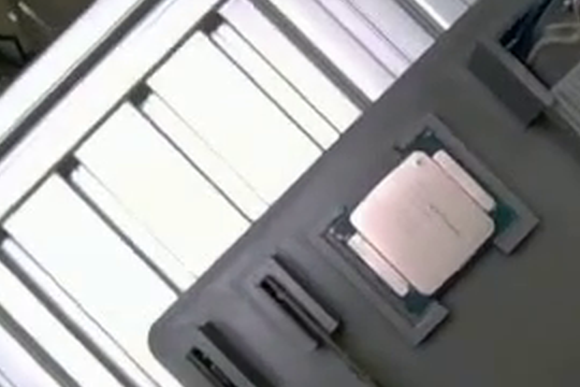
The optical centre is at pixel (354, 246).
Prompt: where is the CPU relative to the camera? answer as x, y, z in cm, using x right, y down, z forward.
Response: (2.2, -0.9, 30.7)

